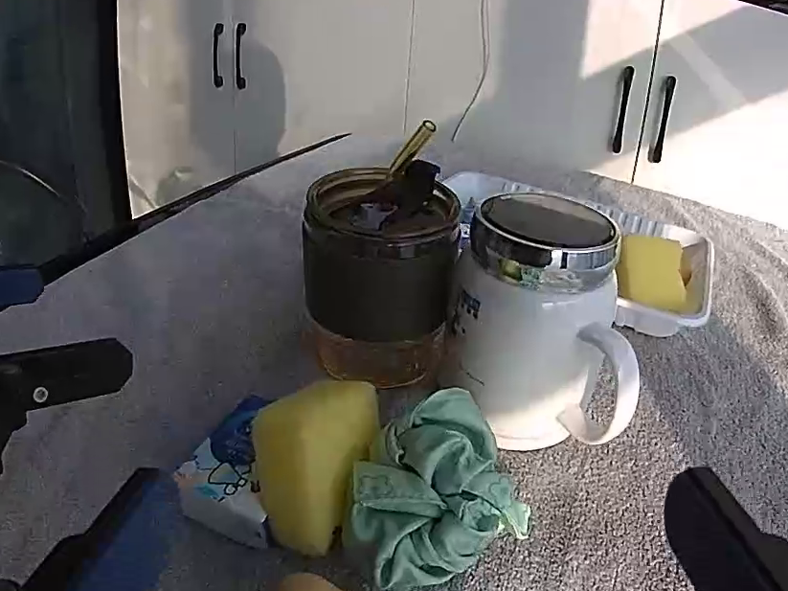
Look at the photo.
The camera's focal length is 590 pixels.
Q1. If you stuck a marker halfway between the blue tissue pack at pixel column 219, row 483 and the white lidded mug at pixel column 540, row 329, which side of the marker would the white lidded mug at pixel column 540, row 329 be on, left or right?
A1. Right

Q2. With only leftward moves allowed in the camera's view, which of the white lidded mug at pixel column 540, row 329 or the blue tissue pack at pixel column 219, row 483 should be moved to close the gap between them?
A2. The white lidded mug

